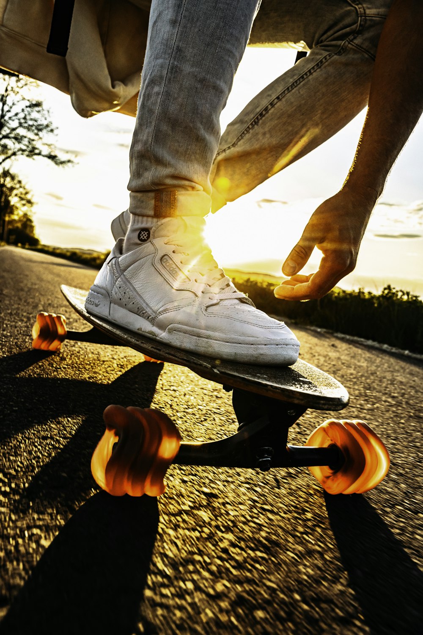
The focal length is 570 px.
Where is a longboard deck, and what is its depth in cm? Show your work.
Pixel: (230, 373)
Edge pixels: (65, 297), (347, 404)
Span in the image = √((347 − 65)² + (404 − 297)²) = 302 px
True span ≈ 32.0 cm
Distance from the camera = focal length × true span / span in the image = 570 × 32.0 / 302 = 60.4 cm
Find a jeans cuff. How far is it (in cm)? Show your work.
Pixel: (169, 203)
Edge pixels: (129, 203), (210, 203)
Span in the image = 210 − 129 = 81 px
True span ≈ 10.5 cm
Distance from the camera = focal length × true span / span in the image = 570 × 10.5 / 81 = 73.9 cm
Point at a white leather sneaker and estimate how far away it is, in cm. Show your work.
Pixel: (186, 298)
Edge pixels: (110, 255), (296, 359)
Span in the image = √((296 − 110)² + (359 − 255)²) = 213 px
True span ≈ 26.3 cm
Distance from the camera = focal length × true span / span in the image = 570 × 26.3 / 213 = 70.4 cm
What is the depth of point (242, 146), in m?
0.902
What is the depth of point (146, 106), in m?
0.711
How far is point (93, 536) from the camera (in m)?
0.479
